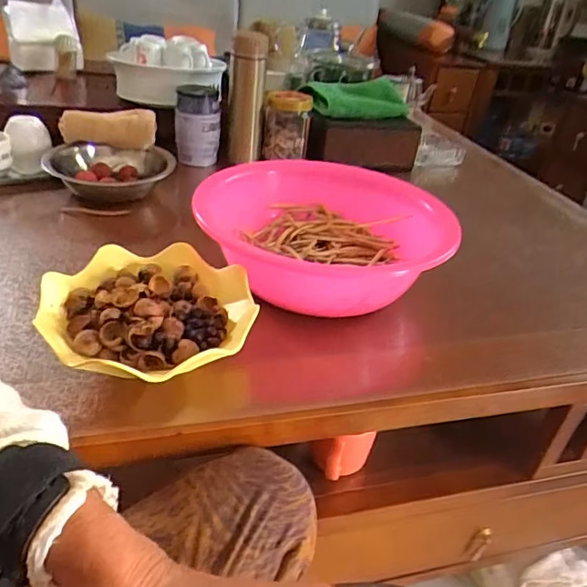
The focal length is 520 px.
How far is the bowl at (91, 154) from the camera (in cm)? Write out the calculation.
Edges: (40, 163), (174, 170)
Physical span: about 22.0 cm
Span in the image = sqrt((174 - 40)^2 + (170 - 163)^2) = 134 px
Distance = focal length * physical span / span in the image = 520 * 22.0 / 134 = 85.4 cm
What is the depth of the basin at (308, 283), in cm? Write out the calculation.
Edges: (191, 200), (460, 244)
Physical span: about 35.0 cm
Span in the image = sqrt((460 - 191)^2 + (244 - 200)^2) = 273 px
Distance = focal length * physical span / span in the image = 520 * 35.0 / 273 = 66.7 cm
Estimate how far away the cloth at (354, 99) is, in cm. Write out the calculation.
Edges: (313, 109), (407, 105)
Physical span: about 20.6 cm
Span in the image = sqrt((407 - 313)^2 + (109 - 105)^2) = 94 px
Distance = focal length * physical span / span in the image = 520 * 20.6 / 94 = 114.0 cm
